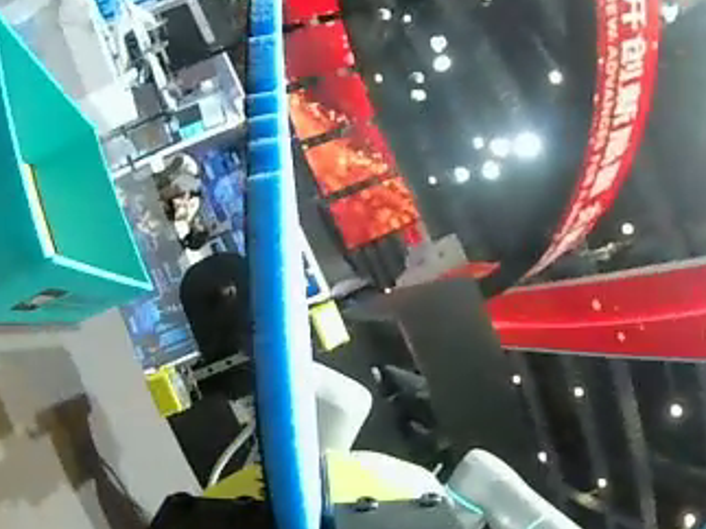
is the spot at pixel x=497, y=230 closer than 300 centimetres to the camera -> No
what depth is the spot at pixel x=540, y=134 at -> ~505 centimetres
Need the farther of the spot at pixel x=449, y=416 and the spot at pixel x=512, y=313 from the camera. -> The spot at pixel x=512, y=313
